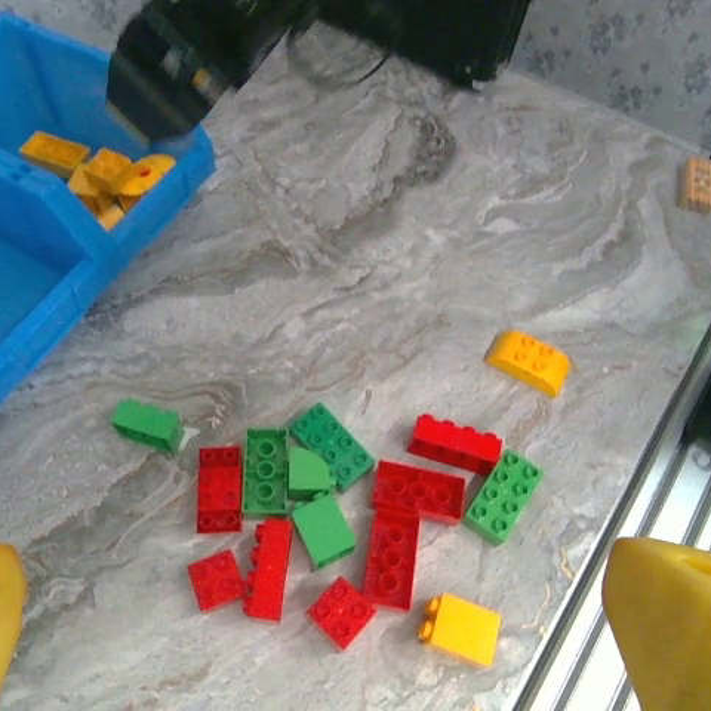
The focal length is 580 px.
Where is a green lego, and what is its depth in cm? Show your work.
Location: (151, 425)
Endpoints: (115, 413), (182, 436)
Span in pixels = sqrt((182 - 115)^2 + (436 - 413)^2) = 71 px
Real span: about 5.3 cm
Depth = focal length * real span / span in pixels = 580 * 5.3 / 71 = 43.3 cm
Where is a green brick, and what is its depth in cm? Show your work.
Location: (499, 502)
Endpoints: (481, 535), (525, 461)
Span in pixels = sqrt((525 - 481)^2 + (535 - 461)^2) = 86 px
Real span: about 6.5 cm
Depth = focal length * real span / span in pixels = 580 * 6.5 / 86 = 43.8 cm
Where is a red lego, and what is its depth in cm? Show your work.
Location: (342, 613)
Endpoints: (321, 594), (360, 631)
Span in pixels = sqrt((360 - 321)^2 + (631 - 594)^2) = 54 px
Real span: about 3.2 cm
Depth = focal length * real span / span in pixels = 580 * 3.2 / 54 = 34.4 cm
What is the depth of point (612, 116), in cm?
65.2
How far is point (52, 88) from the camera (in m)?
0.583
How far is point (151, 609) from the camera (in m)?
0.395
